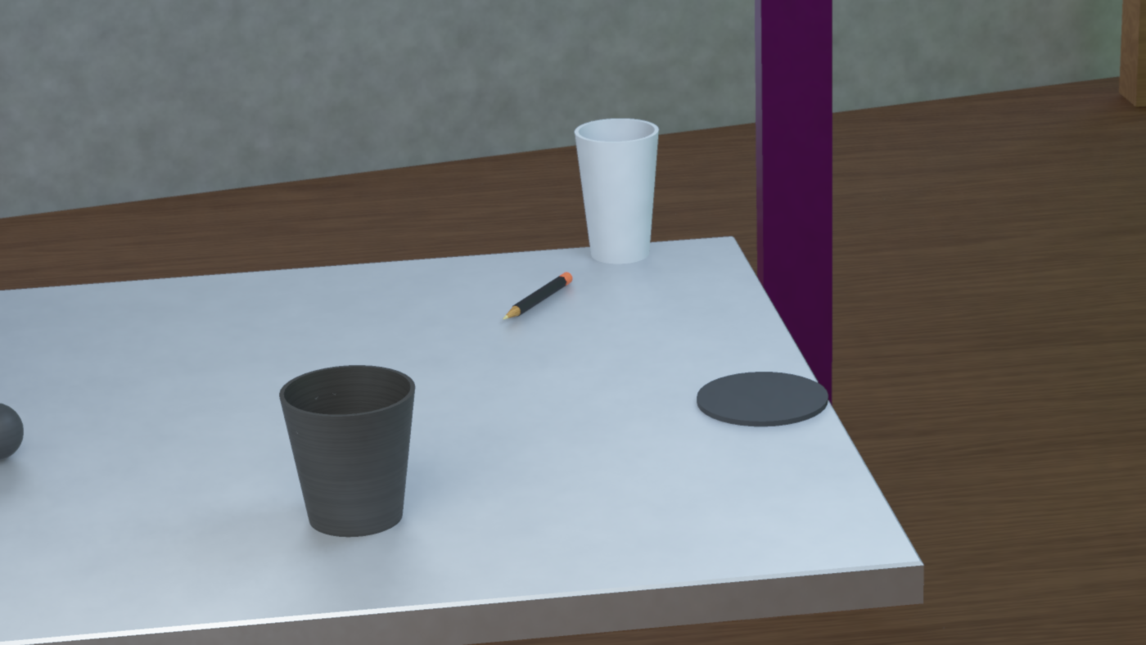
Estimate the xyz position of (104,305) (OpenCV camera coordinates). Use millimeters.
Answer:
(-367, -13, 2122)

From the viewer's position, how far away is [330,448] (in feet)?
5.50

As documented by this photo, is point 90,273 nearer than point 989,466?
No

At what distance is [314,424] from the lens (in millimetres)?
1671

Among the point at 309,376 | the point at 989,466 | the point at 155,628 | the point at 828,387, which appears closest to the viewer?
the point at 155,628

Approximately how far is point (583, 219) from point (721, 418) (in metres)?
2.75

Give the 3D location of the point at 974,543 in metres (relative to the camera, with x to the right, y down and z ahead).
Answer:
(0.499, 0.274, 3.363)

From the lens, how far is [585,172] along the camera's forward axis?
2.15 m

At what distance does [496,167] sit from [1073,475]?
1.63 metres

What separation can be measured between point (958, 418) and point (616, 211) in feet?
5.49

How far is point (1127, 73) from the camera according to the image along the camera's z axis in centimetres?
513.2

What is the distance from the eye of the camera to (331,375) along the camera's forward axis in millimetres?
1740

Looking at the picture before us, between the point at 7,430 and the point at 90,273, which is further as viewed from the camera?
the point at 90,273

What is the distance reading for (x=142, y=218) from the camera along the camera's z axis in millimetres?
4683

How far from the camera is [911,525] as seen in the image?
134.48 inches

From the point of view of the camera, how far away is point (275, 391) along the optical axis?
6.369 feet

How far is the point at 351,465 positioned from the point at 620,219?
21.03 inches
